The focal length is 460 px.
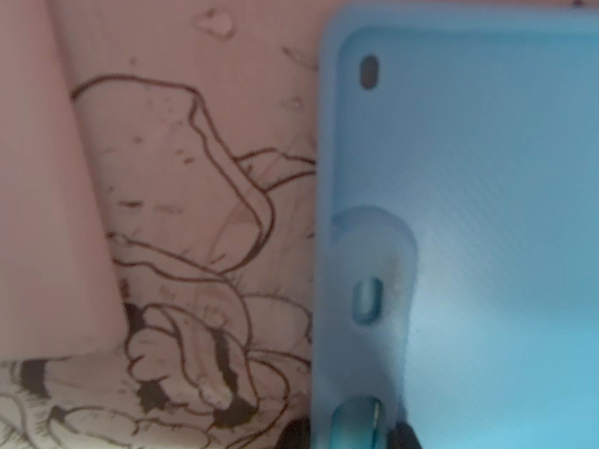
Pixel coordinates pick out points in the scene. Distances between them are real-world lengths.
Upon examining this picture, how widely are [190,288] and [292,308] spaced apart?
0.056 feet

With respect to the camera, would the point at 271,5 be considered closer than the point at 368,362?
Yes

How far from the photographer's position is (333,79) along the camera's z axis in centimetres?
6.4

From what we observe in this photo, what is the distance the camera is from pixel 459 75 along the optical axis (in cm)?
6.6

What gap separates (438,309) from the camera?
0.083m

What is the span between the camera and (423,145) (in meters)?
0.070

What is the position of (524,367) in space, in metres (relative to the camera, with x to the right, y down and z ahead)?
(0.044, 0.026, 0.088)

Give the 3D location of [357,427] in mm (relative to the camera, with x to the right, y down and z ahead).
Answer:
(12, 36, 92)

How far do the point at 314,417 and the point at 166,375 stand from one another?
0.093 feet

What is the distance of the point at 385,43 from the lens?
6.4 cm

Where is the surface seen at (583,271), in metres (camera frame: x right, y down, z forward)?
(0.052, 0.008, 0.080)

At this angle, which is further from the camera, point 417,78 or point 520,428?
point 520,428

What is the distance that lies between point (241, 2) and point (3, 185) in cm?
4.1

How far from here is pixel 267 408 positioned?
9.3cm

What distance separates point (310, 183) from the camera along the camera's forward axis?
7.1 cm

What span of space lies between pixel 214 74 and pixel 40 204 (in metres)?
0.031

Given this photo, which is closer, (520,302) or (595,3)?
(595,3)

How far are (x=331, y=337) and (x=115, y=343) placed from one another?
3.6cm

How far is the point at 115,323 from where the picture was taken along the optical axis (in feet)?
0.267

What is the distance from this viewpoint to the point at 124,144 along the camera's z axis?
6.8 cm
